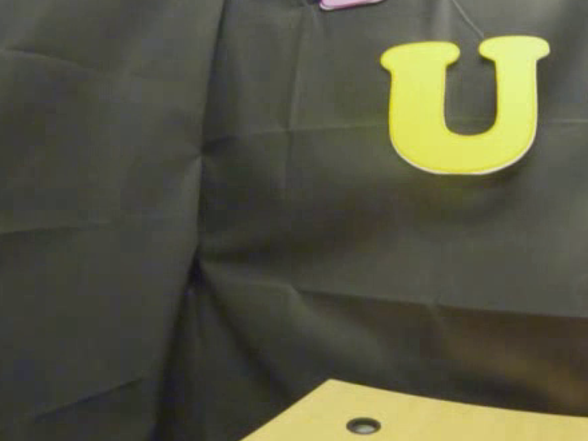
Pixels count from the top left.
Give me the range from the camera to pixel <197, 50>. Use cm. Number only.
112.0
Give me the range from the camera to pixel <392, 237>. Use cm. Number only.
83.1
Give me the range from the camera to pixel <138, 357>. Use cm. Number only.
91.9
